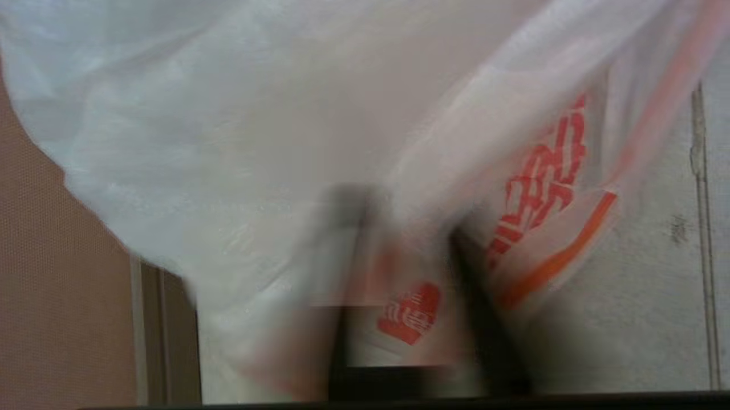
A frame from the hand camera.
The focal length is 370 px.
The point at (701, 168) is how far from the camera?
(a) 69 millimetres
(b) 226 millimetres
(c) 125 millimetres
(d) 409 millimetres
c

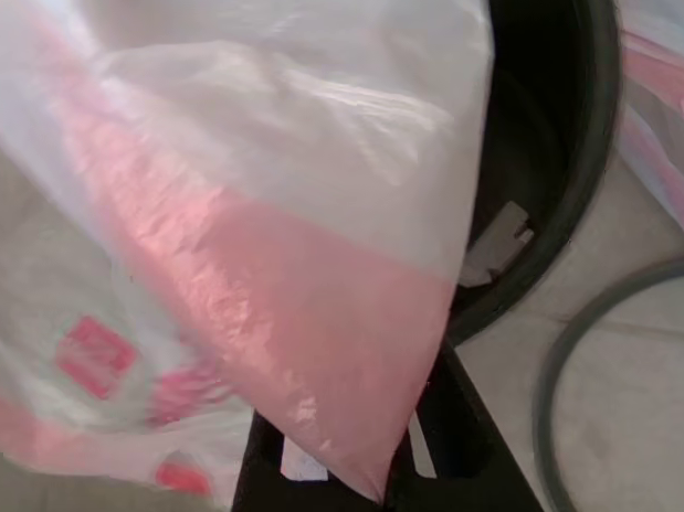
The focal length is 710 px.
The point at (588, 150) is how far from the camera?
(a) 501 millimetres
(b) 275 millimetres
b

